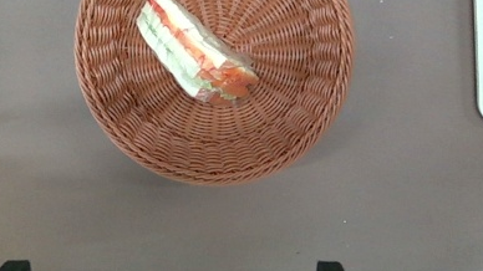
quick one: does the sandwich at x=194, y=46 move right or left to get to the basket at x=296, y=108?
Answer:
right
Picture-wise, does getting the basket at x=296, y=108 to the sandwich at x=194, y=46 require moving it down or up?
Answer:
up
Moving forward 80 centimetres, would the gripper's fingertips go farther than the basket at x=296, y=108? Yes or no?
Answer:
yes
